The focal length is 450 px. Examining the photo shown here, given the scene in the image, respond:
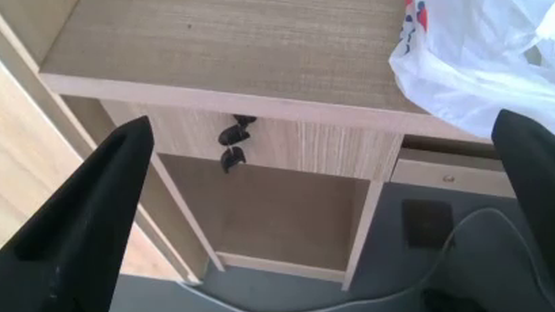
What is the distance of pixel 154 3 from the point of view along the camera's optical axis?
0.373 metres

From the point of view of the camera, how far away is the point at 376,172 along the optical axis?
16.48 inches

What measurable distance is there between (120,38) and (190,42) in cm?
5.9

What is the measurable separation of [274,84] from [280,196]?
53.7 centimetres

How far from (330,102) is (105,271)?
0.238 metres

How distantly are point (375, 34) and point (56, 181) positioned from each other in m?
0.371

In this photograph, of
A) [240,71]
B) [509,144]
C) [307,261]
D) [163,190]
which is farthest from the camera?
[307,261]

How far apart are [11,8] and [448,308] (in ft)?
2.684

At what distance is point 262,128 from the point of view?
0.374 metres

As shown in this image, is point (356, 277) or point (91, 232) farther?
point (356, 277)

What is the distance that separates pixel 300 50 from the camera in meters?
0.340

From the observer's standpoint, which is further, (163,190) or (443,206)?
(443,206)

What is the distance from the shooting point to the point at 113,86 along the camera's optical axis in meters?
0.337

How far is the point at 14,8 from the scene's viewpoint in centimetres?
31.1

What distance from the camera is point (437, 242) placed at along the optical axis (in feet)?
2.901

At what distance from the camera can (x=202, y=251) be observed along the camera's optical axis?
0.822m

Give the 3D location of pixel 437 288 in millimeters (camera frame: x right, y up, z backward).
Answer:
(305, -252, -844)

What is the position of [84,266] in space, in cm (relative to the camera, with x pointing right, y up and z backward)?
(-3.8, -2.2, -8.8)

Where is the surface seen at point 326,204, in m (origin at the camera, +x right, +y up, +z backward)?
(0.092, -0.091, -0.835)

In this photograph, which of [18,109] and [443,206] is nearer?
[18,109]

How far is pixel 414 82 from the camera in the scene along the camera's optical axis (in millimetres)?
288

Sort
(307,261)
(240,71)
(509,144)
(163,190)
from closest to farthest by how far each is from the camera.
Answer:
1. (509,144)
2. (240,71)
3. (163,190)
4. (307,261)

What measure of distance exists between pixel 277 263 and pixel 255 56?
21.09 inches
